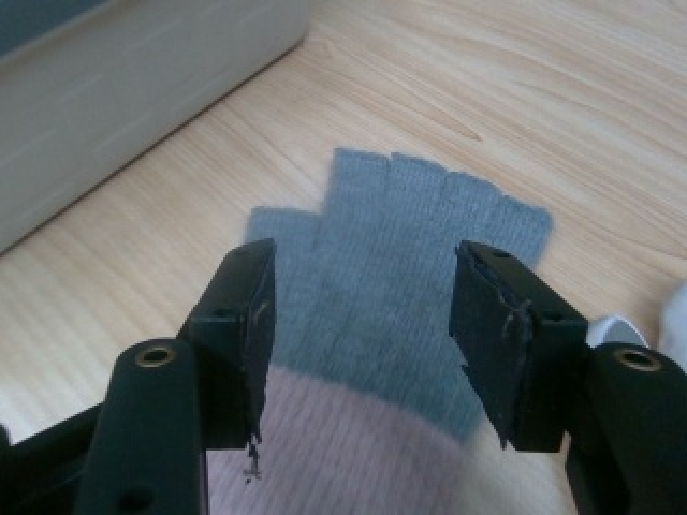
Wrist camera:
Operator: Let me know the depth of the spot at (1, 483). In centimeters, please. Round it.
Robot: Depth: 5 centimeters.
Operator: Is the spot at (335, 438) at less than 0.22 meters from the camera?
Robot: Yep.
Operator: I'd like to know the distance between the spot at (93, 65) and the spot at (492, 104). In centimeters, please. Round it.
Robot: approx 18 centimeters
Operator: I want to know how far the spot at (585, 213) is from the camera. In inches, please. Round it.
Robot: I'd estimate 8 inches.
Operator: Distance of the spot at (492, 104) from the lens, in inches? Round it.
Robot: It's 9 inches away.
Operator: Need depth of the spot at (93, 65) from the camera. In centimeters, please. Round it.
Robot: Maybe 16 centimeters.
